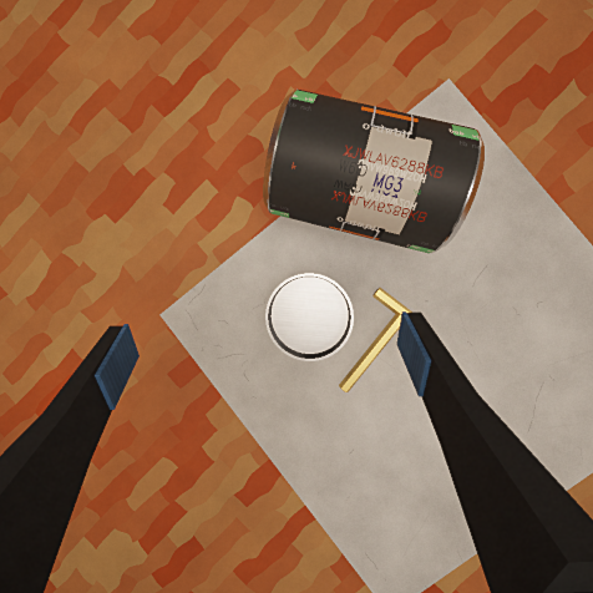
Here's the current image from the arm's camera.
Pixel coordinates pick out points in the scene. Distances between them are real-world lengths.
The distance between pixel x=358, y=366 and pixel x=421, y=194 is 0.125 m.
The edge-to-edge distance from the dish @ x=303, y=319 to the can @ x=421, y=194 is 0.033 m.
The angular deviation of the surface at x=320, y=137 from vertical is 88°.
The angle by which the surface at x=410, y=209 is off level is 36°.
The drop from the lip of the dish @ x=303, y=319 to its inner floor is 0.013 m.
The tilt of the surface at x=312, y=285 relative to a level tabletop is 0°.
